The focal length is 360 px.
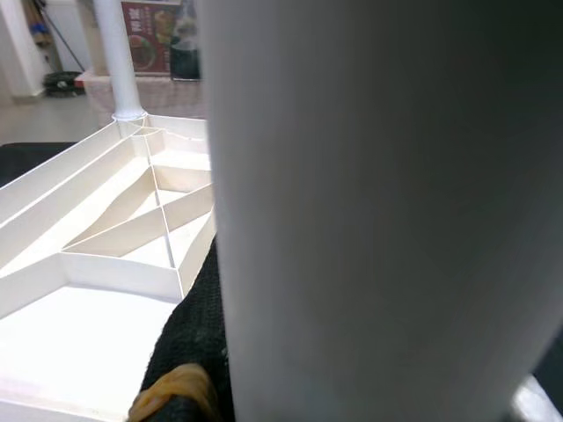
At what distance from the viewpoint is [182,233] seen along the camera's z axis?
1.055 ft

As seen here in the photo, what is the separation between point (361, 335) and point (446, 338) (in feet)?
0.046

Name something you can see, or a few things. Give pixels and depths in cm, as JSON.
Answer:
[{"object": "leg", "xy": [378, 212], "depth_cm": 5.2}]

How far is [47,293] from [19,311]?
19 mm

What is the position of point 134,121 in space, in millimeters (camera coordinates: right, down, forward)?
(-195, -111, 469)

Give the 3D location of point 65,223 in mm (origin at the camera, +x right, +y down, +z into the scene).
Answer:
(-207, 16, 339)

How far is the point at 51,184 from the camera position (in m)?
0.351

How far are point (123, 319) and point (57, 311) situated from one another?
47 millimetres

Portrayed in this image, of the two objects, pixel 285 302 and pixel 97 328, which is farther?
pixel 97 328

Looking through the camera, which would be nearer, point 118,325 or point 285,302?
point 285,302

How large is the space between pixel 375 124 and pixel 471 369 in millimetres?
49

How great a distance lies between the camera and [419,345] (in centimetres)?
6.2

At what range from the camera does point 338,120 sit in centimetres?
4.9

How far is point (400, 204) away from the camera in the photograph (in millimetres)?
51

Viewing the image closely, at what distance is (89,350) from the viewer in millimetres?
224

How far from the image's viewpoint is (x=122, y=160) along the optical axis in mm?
432

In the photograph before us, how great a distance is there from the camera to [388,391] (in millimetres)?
69

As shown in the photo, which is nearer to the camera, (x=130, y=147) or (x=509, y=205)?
(x=509, y=205)
